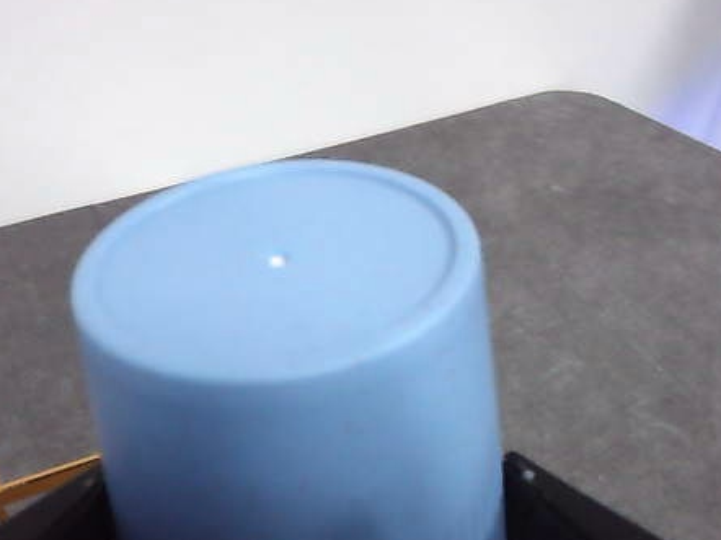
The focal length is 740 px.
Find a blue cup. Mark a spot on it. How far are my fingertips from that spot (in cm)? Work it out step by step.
Where the fingertips would meet: at (310, 480), depth ≈ 13.3 cm
Blue cup: at (283, 317), depth ≈ 8.9 cm
Ahead = object depth - fingertip depth = 8.9 - 13.3 = -4.4 cm
Right of the fingertips ≈ -0.3 cm
Down from the fingertips ≈ -2.9 cm
Total distance = √(ahead² + right² + down²) = √((-4.4)² + (-0.3)² + (-2.9)²) = 5.3 cm
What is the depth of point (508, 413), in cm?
45.3
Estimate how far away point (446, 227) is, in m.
0.10
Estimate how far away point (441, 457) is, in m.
0.09
